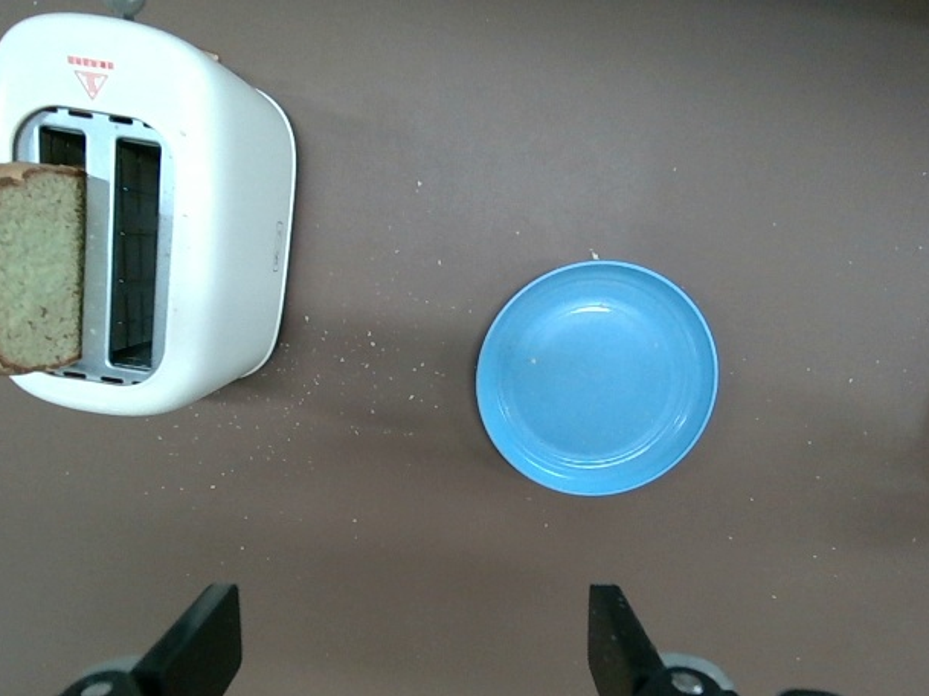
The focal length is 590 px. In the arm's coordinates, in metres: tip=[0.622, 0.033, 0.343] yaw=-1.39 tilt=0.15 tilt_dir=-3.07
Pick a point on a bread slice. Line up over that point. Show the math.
Bread slice: pixel (23, 209)
Where the gripper would land: (447, 350)
Gap right in the image ≈ -0.201 m
Gap up in the image ≈ 0.113 m
Image right, in the arm's axes = (cos(yaw), sin(yaw)) = (cos(-1.39), sin(-1.39)) = (0.180, -0.984)
Image up, in the arm's axes = (-sin(yaw), cos(yaw)) = (0.984, 0.180)
Move = gap right · image right + gap up · image up = -0.201 · (0.180, -0.984) + 0.113 · (0.984, 0.180) = (0.075, 0.218) m
New position = tip + move = (0.622, 0.033) + (0.075, 0.218) = (0.697, 0.251) m
Length of the move = √(0.075² + 0.218²) = 0.231 m
Lined up already (within 0.02 m)? 0.231 ≥ 0.02, so no
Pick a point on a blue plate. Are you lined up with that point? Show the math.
Blue plate: pixel (598, 373)
Where the gripper would land: (447, 350)
Gap right in the image ≈ 0.128 m
Gap up in the image ≈ -0.020 m
Image right, in the arm's axes = (cos(yaw), sin(yaw)) = (cos(-1.39), sin(-1.39)) = (0.180, -0.984)
Image up, in the arm's axes = (-sin(yaw), cos(yaw)) = (0.984, 0.180)
Move = gap right · image right + gap up · image up = 0.128 · (0.180, -0.984) + (-0.020) · (0.984, 0.180) = (0.003, -0.130) m
New position = tip + move = (0.622, 0.033) + (0.003, -0.130) = (0.625, -0.097) m
Length of the move = √(0.003² + (-0.130)²) = 0.130 m
Lined up (within 0.02 m)? 0.130 ≥ 0.02, so no
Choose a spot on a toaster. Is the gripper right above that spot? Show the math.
Toaster: pixel (185, 151)
Where the gripper would land: (447, 350)
Gap right in the image ≈ -0.135 m
Gap up in the image ≈ 0.144 m
Image right, in the arm's axes = (cos(yaw), sin(yaw)) = (cos(-1.39), sin(-1.39)) = (0.180, -0.984)
Image up, in the arm's axes = (-sin(yaw), cos(yaw)) = (0.984, 0.180)
Move = gap right · image right + gap up · image up = -0.135 · (0.180, -0.984) + 0.144 · (0.984, 0.180) = (0.117, 0.159) m
New position = tip + move = (0.622, 0.033) + (0.117, 0.159) = (0.739, 0.192) m
Length of the move = √(0.117² + 0.159²) = 0.197 m
Lined up (within 0.02 m)? 0.197 ≥ 0.02, so no
